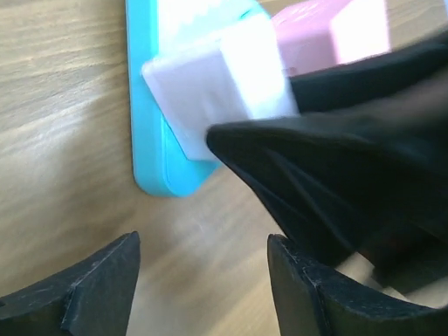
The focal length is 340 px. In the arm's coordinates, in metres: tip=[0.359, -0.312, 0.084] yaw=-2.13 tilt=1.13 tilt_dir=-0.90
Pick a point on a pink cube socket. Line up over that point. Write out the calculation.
Pink cube socket: at (334, 29)
Going straight down, the gripper lands at: (144, 242)
Offset right in the picture ≈ 0.051 m
Offset up in the picture ≈ 0.100 m
Picture right, in the arm's axes = (cos(yaw), sin(yaw)) = (cos(-2.13), sin(-2.13)) = (-0.531, -0.848)
Picture up, in the arm's axes = (-sin(yaw), cos(yaw)) = (0.848, -0.531)
Move = offset right × picture right + offset up × picture up = 0.051 × (-0.531, -0.848) + 0.100 × (0.848, -0.531) = (0.058, -0.096) m
New position = tip + move = (0.359, -0.312) + (0.058, -0.096) = (0.417, -0.408) m
Length of the move = √(0.058² + (-0.096)²) = 0.112 m
Lined up already (within 0.02 m)? 0.112 ≥ 0.02, so no
